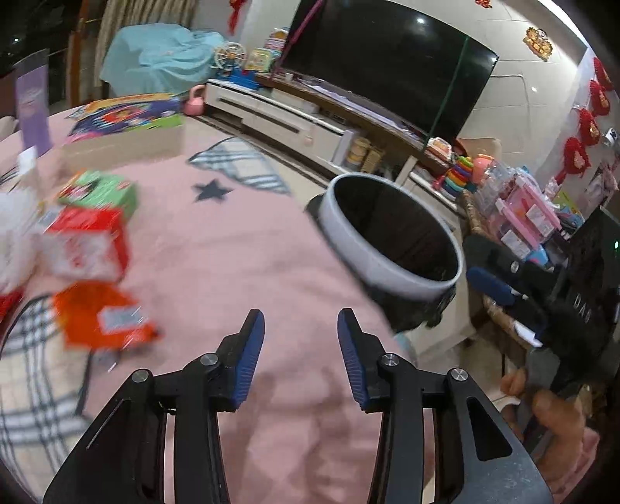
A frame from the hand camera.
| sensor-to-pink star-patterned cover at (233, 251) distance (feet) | 0.7 |
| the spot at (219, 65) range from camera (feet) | 4.2 |
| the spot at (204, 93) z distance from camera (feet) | 4.7 |
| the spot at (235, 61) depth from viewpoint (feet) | 4.3 |
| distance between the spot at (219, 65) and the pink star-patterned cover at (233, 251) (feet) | 6.1 |
